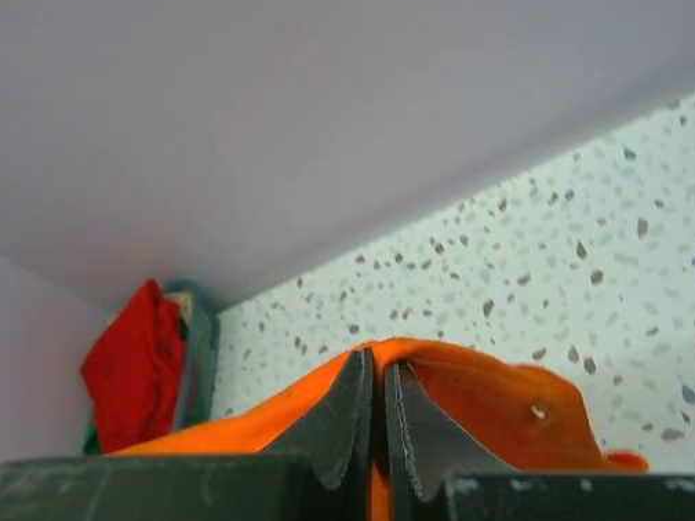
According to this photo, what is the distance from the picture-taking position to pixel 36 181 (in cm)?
82.6

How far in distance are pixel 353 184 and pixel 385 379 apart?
73.2 centimetres

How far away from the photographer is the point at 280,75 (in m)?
0.69

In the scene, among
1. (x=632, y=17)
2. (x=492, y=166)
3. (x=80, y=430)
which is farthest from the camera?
(x=80, y=430)

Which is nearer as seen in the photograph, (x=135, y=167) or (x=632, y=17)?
(x=632, y=17)

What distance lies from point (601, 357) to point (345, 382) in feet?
1.81

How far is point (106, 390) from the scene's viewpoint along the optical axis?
0.97m

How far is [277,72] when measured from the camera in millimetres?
686

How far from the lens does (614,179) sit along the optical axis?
2.244 feet

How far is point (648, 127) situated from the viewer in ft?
2.28

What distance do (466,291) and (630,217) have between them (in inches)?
8.92

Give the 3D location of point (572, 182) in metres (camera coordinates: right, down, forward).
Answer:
(0.306, -0.105, 0.722)

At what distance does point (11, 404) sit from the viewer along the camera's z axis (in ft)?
2.92

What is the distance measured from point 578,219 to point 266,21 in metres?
0.45

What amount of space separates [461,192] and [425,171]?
66 millimetres

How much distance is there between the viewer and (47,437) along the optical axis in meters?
0.92

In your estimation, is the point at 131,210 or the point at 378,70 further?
the point at 131,210

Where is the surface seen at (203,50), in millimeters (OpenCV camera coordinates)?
(-168, -246, 663)

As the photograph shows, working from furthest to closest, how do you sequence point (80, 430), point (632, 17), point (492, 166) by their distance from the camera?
point (80, 430), point (492, 166), point (632, 17)

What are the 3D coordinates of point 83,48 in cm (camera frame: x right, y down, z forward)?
(-30.4, -24.4, 66.0)

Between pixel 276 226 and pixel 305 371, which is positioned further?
pixel 276 226

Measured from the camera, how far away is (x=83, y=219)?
35.18 inches

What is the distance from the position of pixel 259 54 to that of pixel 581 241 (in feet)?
1.49
